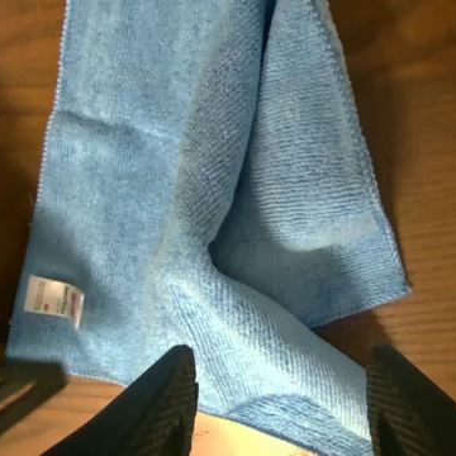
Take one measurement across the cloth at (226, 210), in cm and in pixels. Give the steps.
Real size ~ 19.5 cm
Edges: (40, 177), (393, 240)
Size in the image = sqrt((393 - 40)**2 + (240 - 177)**2) = 359 px
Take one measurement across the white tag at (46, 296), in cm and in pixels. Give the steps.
Real size ~ 3.6 cm
Edges: (26, 290), (82, 308)
Size in the image = sqrt((82 - 26)**2 + (308 - 290)**2) = 59 px
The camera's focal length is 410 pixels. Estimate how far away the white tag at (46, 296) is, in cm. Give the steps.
Depth = focal length * real size / size in the image = 410 * 3.6 / 59 = 25.0 cm
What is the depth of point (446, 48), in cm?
17.8
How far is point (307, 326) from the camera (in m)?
0.213
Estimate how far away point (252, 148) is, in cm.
18.5
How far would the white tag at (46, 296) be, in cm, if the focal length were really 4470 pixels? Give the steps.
Depth = focal length * real size / size in the image = 4470 * 3.6 / 59 = 272.7 cm
